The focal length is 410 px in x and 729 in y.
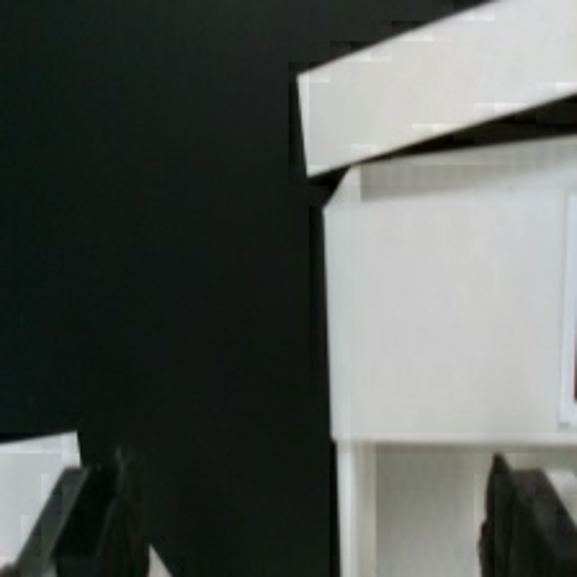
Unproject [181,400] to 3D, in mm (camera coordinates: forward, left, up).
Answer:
(207, 56, -33)

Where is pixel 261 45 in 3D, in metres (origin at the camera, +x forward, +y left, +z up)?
(0.178, 0.014, 0.059)

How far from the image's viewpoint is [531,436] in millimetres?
78

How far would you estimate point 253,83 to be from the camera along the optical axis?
18.1cm

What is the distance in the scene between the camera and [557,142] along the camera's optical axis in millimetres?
158

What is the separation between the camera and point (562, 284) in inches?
2.92

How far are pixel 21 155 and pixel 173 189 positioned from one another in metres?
0.084

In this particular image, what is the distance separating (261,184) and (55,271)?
0.377 feet

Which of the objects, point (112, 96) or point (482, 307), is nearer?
point (482, 307)

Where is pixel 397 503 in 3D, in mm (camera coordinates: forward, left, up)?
(188, -49, -57)

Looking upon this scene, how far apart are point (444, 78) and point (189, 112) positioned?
0.111m

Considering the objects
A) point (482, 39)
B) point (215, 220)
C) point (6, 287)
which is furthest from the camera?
point (6, 287)

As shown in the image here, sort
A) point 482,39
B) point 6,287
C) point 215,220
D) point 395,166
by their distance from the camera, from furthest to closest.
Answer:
point 6,287 → point 215,220 → point 395,166 → point 482,39

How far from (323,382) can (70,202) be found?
5.37 inches

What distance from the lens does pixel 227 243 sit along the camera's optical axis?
0.192m

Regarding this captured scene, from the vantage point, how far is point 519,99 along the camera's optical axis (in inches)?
5.30

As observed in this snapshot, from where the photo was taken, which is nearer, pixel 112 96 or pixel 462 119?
pixel 462 119

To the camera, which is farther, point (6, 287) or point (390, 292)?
point (6, 287)

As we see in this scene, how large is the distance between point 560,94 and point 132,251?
182mm

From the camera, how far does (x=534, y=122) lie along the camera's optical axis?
160mm

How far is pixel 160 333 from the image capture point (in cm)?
20.5

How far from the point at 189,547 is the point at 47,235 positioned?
0.385ft

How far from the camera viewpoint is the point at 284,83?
0.586 feet
